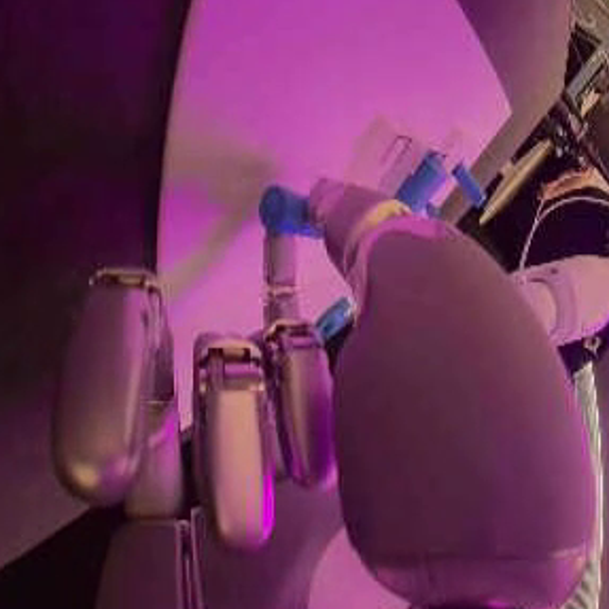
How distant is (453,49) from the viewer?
0.417ft

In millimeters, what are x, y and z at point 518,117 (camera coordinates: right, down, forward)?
(318, -230, 319)

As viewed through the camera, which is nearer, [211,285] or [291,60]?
[291,60]

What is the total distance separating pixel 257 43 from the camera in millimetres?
77

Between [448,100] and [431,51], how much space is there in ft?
0.18

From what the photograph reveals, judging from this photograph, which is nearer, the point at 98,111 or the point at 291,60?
the point at 98,111

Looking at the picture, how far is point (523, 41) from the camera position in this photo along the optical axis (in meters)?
0.16

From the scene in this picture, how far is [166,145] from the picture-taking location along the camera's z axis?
84 millimetres

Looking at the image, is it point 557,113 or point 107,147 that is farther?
point 557,113

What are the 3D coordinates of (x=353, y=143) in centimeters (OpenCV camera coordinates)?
(2.5, -7.0, 14.5)

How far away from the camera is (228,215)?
0.13 metres

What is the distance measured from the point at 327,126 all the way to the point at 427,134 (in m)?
0.10

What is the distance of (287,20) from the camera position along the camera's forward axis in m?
0.08

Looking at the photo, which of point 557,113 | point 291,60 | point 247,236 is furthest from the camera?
point 557,113

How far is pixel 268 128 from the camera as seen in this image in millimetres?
106

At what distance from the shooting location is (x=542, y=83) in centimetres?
26.7

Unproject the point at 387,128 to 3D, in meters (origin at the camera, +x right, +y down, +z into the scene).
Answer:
(0.047, -0.083, 0.150)

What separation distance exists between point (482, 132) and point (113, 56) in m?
0.33

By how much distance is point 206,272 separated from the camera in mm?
146

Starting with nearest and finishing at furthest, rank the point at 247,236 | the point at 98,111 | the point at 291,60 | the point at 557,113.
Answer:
the point at 98,111 < the point at 291,60 < the point at 247,236 < the point at 557,113

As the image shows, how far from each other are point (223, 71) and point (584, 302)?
0.51m
